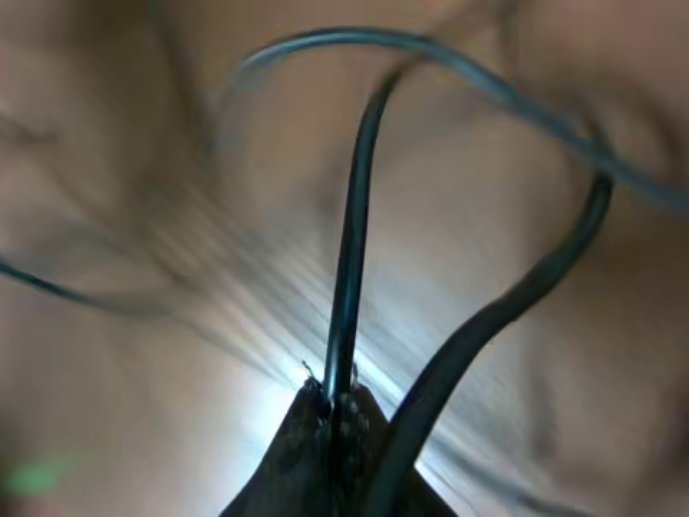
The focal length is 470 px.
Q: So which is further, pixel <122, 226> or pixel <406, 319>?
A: pixel <122, 226>
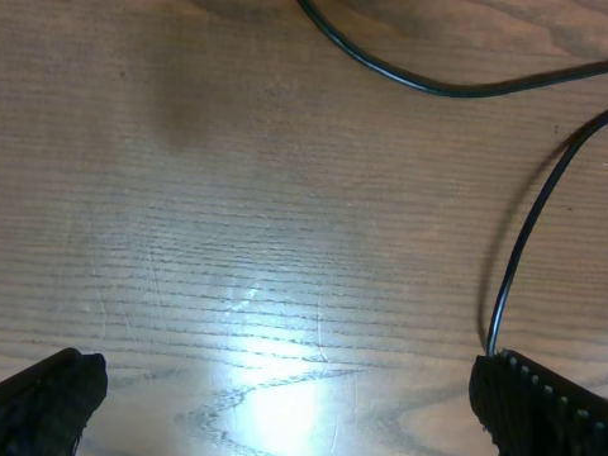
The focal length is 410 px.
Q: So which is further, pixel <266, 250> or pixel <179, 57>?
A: pixel <266, 250>
